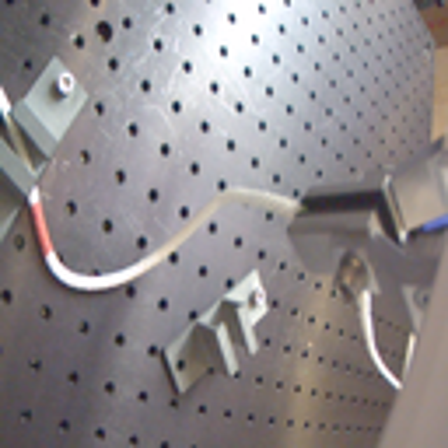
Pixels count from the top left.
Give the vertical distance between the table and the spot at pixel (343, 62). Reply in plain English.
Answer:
It's 0 cm up.
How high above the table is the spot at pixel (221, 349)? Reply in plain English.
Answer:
It's 3 cm up.
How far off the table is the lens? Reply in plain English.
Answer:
The camera is at 22 cm.
